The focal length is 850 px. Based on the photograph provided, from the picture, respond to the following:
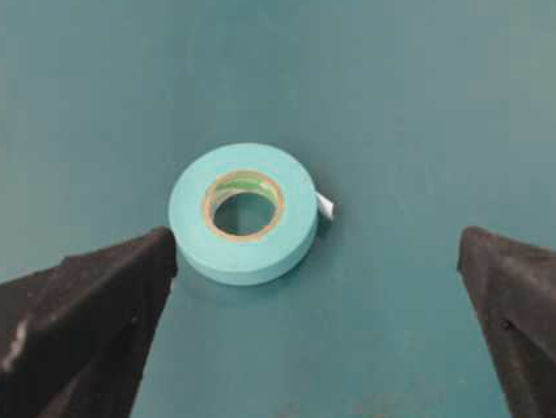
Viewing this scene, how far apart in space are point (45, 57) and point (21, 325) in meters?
0.282

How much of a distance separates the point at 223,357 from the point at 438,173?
0.345 feet

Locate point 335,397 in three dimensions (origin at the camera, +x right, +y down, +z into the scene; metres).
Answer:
(0.019, 0.061, 0.276)

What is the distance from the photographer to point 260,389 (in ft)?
0.917

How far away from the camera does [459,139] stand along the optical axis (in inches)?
12.74

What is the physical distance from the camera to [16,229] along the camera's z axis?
0.319m

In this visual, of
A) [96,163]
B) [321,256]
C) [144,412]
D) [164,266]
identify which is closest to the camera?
[164,266]

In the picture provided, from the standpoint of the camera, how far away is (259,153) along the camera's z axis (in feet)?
1.030

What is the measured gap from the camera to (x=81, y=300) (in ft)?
0.358

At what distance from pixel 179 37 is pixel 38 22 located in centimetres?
6.4

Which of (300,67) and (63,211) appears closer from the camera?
(63,211)

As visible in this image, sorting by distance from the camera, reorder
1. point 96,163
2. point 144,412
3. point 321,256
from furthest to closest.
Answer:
point 96,163 → point 321,256 → point 144,412

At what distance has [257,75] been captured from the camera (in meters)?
0.348

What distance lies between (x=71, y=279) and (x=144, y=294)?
0.021 meters

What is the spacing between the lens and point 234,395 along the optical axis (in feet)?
0.917

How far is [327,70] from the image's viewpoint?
0.346 meters

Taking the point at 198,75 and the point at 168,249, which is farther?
the point at 198,75

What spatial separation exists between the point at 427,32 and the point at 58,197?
16.3 centimetres

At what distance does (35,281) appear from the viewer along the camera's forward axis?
11.7 centimetres

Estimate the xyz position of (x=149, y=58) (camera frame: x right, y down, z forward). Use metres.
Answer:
(-0.053, -0.063, 0.357)

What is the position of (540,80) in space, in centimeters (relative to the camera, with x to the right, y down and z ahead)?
(10.4, -5.1, 33.5)

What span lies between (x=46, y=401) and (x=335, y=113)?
0.248 meters
